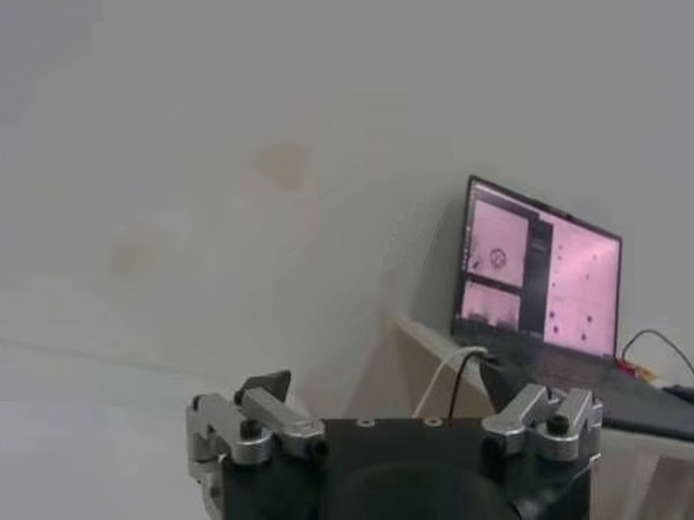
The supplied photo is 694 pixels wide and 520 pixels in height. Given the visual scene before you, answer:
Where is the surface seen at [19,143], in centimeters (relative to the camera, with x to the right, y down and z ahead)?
(-39.7, -14.1, 58.0)

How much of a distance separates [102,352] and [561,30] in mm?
891

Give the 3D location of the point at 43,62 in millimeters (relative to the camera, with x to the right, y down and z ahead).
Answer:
(-367, -238, 579)

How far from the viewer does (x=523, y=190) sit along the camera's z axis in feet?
2.666

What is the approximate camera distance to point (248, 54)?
0.645 m

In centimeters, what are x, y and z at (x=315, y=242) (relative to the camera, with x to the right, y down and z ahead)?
(-4.6, -2.6, 70.5)

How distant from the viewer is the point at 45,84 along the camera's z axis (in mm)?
581

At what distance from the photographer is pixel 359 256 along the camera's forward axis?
0.731 meters

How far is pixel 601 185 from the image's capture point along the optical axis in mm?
870

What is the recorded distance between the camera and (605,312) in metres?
0.798

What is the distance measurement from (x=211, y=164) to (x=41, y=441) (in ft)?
1.251

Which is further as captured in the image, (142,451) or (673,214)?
(673,214)

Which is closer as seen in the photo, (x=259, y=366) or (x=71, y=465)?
(x=71, y=465)

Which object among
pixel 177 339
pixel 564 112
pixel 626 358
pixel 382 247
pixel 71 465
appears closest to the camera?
pixel 71 465

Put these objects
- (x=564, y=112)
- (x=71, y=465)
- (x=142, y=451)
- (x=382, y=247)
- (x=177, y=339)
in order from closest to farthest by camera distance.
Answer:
(x=71, y=465) → (x=142, y=451) → (x=177, y=339) → (x=382, y=247) → (x=564, y=112)

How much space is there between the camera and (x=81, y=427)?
0.443 metres

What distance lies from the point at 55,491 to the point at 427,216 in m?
0.590

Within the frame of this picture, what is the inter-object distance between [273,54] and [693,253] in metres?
0.954

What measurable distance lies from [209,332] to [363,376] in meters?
0.254

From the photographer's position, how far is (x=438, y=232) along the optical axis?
77.0 centimetres

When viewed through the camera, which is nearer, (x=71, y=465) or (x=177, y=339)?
(x=71, y=465)

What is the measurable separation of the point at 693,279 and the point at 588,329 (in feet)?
1.367

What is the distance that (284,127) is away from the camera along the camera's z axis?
672 mm
